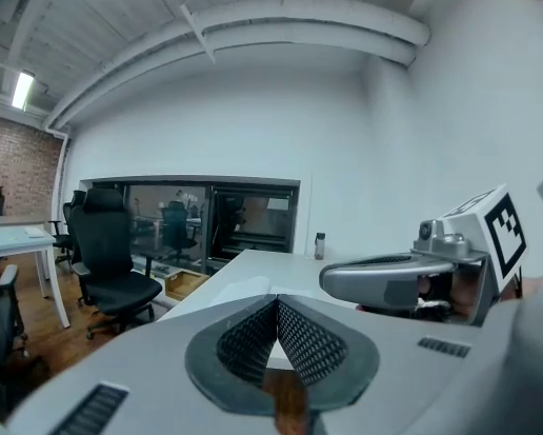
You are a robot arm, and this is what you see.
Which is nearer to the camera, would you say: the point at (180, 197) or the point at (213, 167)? The point at (213, 167)
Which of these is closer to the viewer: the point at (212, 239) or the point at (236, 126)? The point at (236, 126)
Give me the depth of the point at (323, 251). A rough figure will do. 1.1 m
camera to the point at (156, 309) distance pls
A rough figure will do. 1.3 m
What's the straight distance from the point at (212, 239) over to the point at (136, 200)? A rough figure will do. 1.4 m
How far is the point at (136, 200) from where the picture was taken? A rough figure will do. 1.9 m
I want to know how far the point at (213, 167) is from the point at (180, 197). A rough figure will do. 0.8 m
